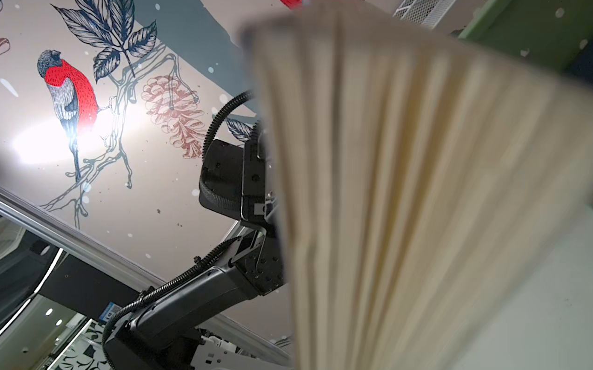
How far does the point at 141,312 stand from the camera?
419mm

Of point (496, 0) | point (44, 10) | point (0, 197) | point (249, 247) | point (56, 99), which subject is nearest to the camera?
point (496, 0)

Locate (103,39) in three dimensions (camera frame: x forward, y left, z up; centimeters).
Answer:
(65.3, 36.4, 26.0)

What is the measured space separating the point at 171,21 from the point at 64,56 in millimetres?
222

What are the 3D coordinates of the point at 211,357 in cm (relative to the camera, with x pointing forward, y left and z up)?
(46.6, 12.1, -23.7)

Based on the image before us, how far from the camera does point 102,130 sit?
71.1 cm

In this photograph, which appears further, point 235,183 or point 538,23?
point 235,183

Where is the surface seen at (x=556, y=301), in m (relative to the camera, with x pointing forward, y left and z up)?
(0.383, -0.352, -0.148)

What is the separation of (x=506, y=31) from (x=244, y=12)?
520 mm

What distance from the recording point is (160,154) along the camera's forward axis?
721mm

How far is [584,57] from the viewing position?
197mm

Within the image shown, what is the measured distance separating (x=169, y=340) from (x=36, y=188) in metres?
0.565

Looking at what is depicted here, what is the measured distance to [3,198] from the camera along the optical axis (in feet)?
2.466

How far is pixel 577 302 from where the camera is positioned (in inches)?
14.25

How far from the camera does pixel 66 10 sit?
0.642 metres

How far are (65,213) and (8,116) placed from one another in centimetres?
21.1

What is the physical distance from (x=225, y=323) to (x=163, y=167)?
1.331ft

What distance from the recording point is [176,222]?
2.530ft

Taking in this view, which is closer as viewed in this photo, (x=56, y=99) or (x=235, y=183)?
(x=235, y=183)

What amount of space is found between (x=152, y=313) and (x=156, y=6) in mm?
520

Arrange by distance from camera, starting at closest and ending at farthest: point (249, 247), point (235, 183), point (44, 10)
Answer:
point (235, 183) < point (249, 247) < point (44, 10)

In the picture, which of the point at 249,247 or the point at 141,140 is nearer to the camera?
the point at 249,247

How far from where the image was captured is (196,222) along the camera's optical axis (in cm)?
76.8
